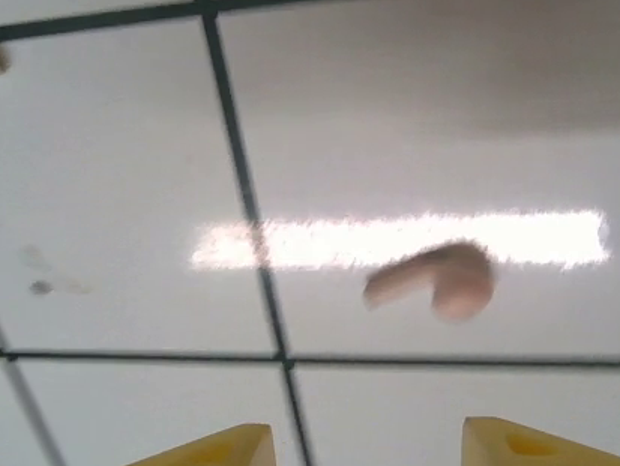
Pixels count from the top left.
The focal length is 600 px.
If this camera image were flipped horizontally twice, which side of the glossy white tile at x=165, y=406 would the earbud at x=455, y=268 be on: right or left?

right

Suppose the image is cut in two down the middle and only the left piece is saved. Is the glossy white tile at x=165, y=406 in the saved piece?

yes

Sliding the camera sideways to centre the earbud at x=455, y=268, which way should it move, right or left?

right

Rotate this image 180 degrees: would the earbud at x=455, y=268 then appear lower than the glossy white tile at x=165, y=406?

yes

